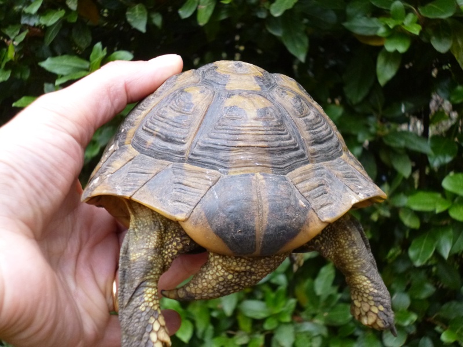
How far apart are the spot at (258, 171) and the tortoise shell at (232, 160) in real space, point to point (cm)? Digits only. 1.1
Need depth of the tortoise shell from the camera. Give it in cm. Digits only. 26.3
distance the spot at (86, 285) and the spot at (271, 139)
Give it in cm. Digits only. 12.8
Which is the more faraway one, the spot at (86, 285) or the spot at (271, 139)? spot at (86, 285)
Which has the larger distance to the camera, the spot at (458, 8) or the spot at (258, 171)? spot at (458, 8)
